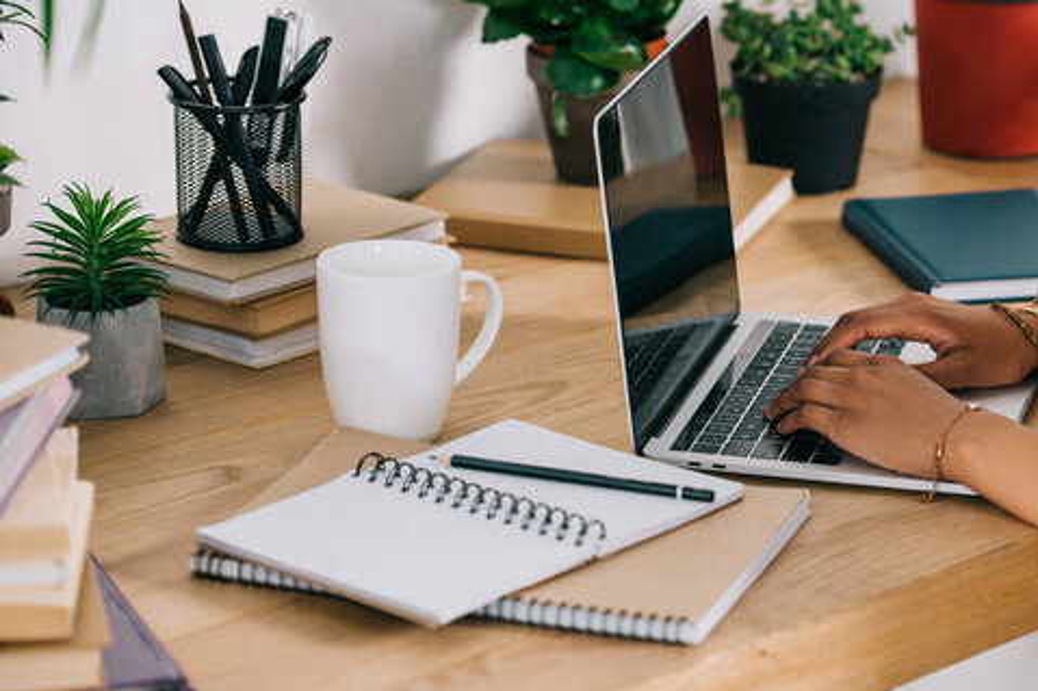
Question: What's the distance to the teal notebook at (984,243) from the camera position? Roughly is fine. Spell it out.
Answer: one hundred fifty-three centimetres

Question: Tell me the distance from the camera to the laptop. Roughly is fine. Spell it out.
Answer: one hundred thirty-seven centimetres

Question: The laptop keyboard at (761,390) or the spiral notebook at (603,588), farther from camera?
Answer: the laptop keyboard

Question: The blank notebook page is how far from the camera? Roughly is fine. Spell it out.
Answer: one hundred twelve centimetres

